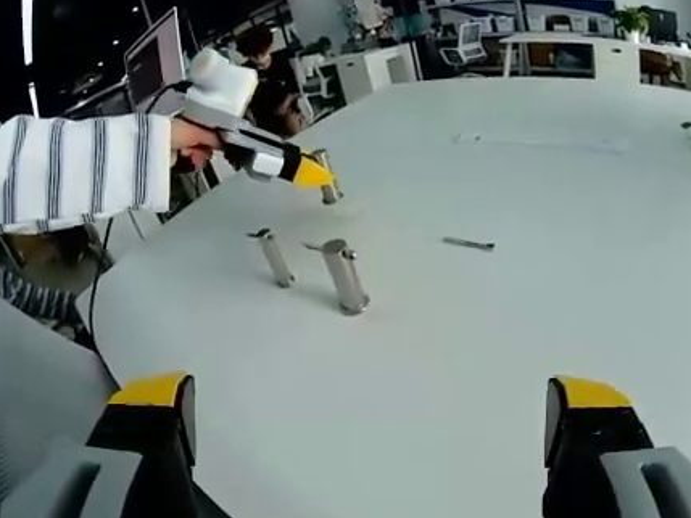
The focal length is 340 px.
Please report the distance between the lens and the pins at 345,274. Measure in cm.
Approx. 26.1 cm
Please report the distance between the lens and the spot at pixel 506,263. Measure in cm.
Approx. 27.9 cm
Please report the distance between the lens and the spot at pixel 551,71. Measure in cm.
Approx. 356.4 cm
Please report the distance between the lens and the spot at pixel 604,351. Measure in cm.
Approx. 17.9 cm
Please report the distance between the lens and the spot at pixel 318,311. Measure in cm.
Approx. 29.9 cm
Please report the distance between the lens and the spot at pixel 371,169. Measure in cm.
Approx. 51.8 cm
